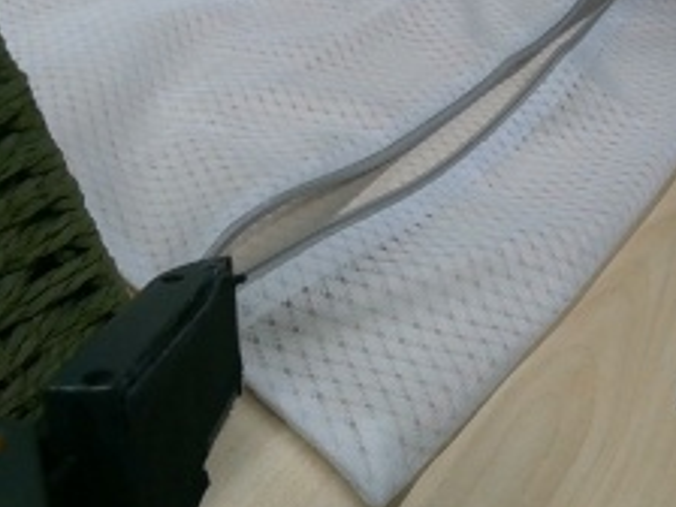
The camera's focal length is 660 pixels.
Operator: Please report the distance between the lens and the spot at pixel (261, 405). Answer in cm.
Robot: 19.1 centimetres.
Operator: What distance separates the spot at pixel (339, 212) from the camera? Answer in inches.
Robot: 9.4 inches.
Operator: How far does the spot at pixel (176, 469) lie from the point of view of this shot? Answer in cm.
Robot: 7.9 centimetres.
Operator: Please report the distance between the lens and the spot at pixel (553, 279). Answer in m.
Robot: 0.218 metres.
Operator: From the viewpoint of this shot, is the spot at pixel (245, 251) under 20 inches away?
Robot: Yes.
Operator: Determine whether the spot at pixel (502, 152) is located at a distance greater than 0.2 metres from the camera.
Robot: Yes.
